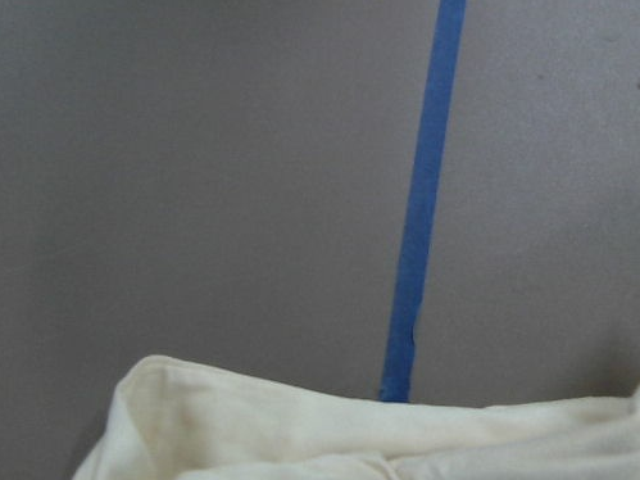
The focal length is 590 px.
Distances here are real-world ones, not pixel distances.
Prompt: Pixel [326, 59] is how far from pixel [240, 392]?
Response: 12.4 centimeters.

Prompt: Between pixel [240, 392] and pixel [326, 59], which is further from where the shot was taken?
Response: Pixel [326, 59].

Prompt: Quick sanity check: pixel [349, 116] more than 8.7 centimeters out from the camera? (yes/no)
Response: Yes.

